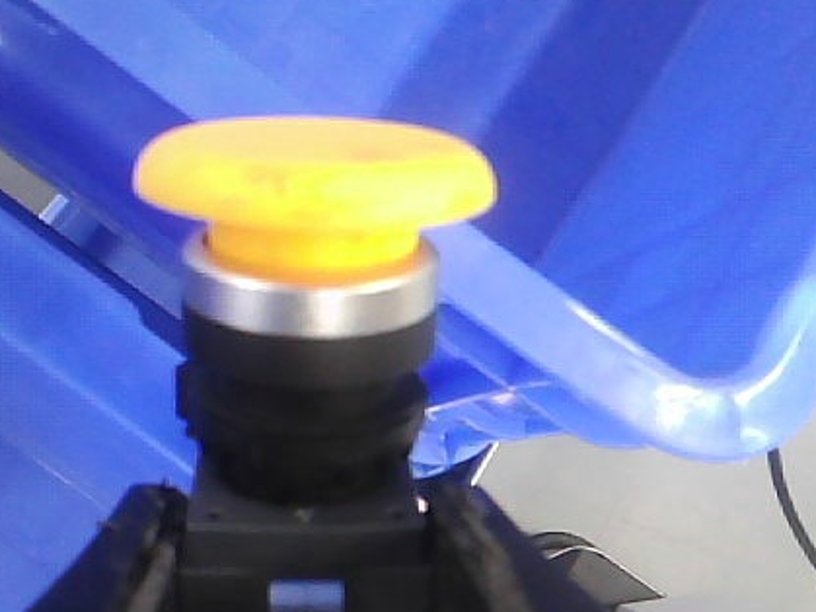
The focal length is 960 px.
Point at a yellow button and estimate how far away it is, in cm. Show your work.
Location: (308, 199)
Edge pixels: (148, 200), (493, 200)
Size in pixels = 493 - 148 = 345 px
Physical size ≈ 3.8 cm
Depth = focal length · physical size / size in pixels = 960 · 3.8 / 345 = 10.6 cm
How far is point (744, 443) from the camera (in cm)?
17.2
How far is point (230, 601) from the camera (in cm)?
10.9
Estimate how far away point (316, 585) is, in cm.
10.9
